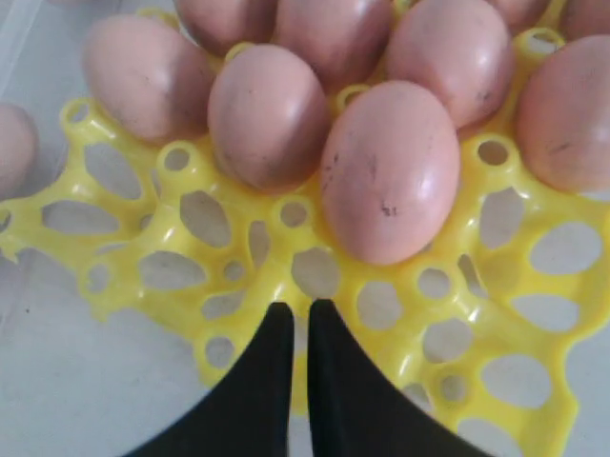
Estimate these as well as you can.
The speckled egg seen at (391, 171) has a depth from the camera of 0.133 metres.
From the lens, the surface at (344, 418) is about 0.070 metres away.
Measured in 3D, the distance from the surface at (445, 257) to the speckled egg seen at (391, 171) is 0.040 metres.
Relative to the camera, the surface at (403, 420) sits at a depth of 0.070 metres.
From the viewpoint of this photo, the surface at (126, 199) is 0.209 metres away.
Looking at the surface at (390, 416) and the surface at (317, 232), the one further back is the surface at (317, 232).
The range from the camera to the surface at (248, 22) is 0.182 metres.
The camera's distance to the surface at (445, 257) comes out to 0.153 metres.
